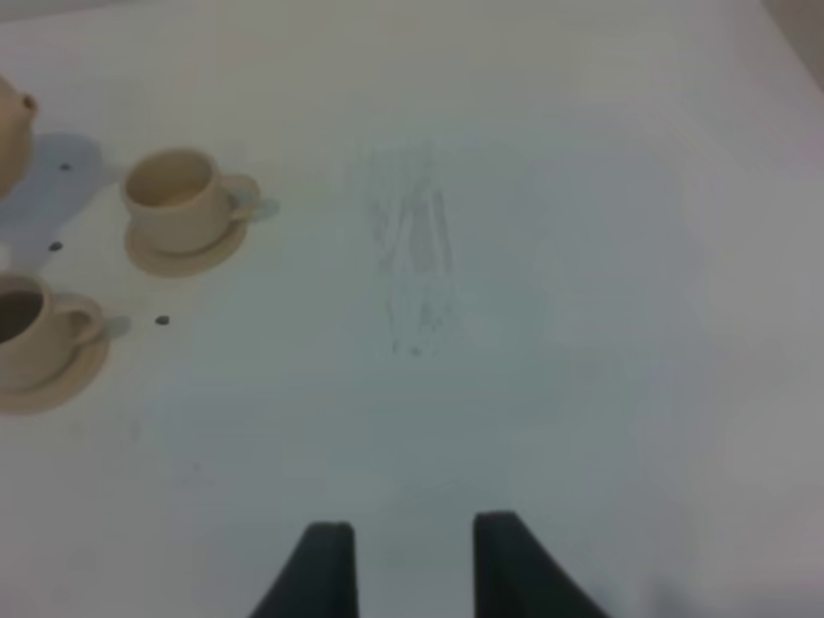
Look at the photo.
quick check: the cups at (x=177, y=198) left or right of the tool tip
Left.
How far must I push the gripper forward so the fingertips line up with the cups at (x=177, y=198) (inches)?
14.1 in.
